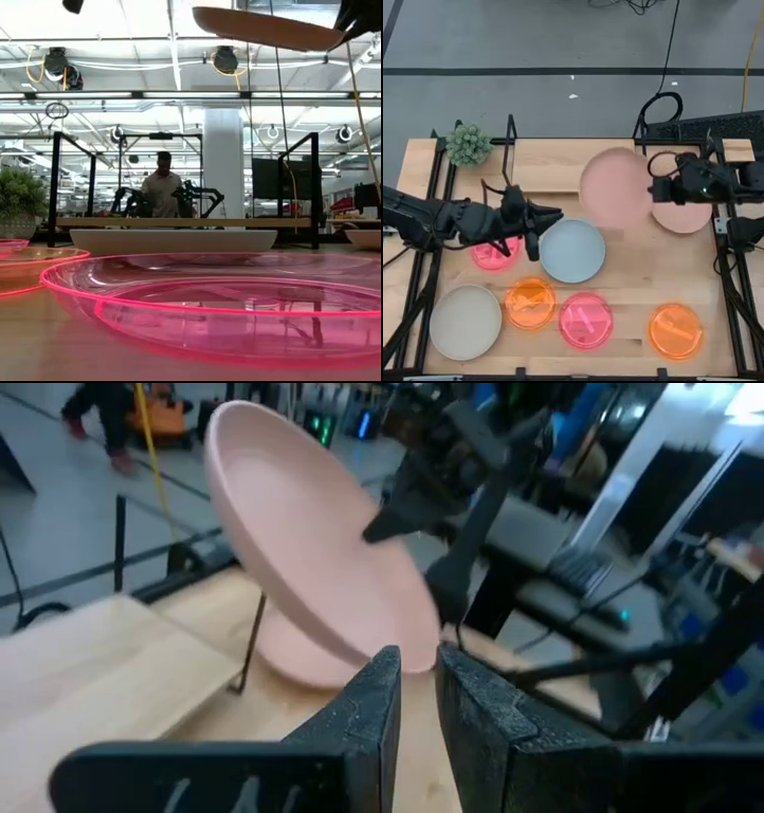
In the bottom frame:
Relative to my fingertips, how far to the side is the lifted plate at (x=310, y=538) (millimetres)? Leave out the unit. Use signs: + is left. 64
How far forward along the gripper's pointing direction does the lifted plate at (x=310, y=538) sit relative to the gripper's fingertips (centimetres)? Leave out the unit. 18
